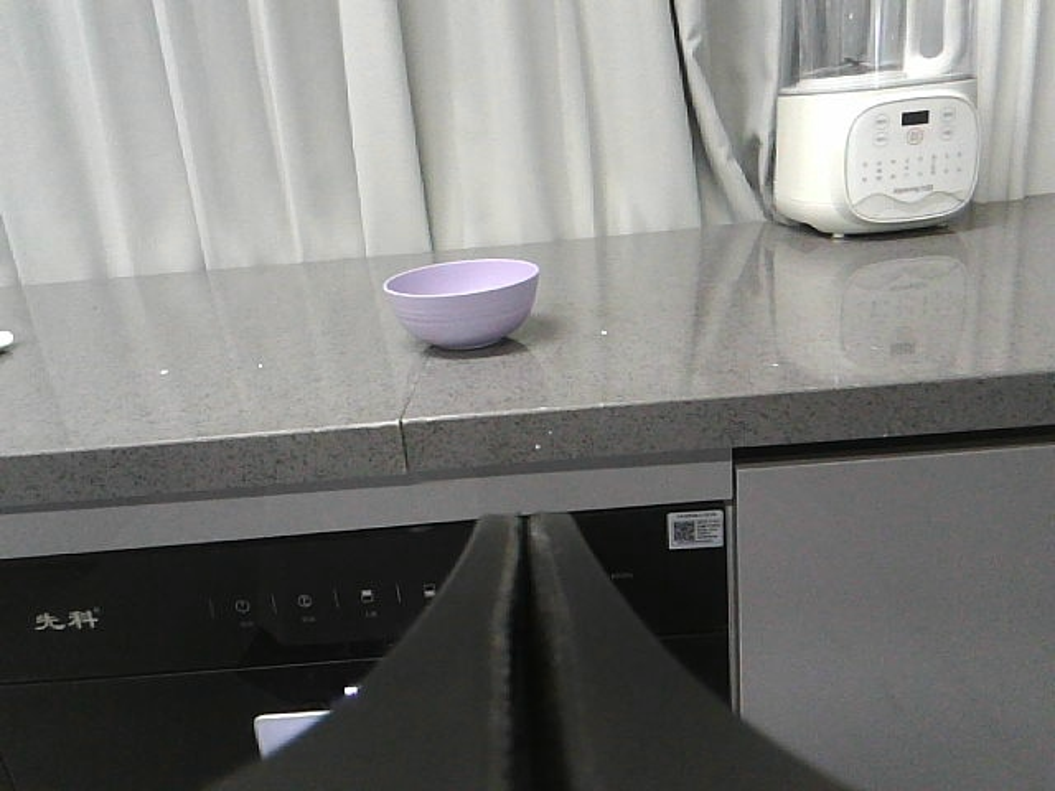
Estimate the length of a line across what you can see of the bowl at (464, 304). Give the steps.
Physical size ≈ 11.4 cm
Opposite edges: (391, 304), (531, 304)
Size in the image = 531 - 391 = 140 px
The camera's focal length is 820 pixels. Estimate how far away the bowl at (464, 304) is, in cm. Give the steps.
Distance = focal length · physical size / size in the image = 820 · 11.4 / 140 = 66.8 cm
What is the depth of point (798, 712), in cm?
64.5
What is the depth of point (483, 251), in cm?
113.2
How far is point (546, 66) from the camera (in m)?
1.10
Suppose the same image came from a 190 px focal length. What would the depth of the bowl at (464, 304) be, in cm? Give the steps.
Distance = focal length · physical size / size in the image = 190 · 11.4 / 140 = 15.5 cm
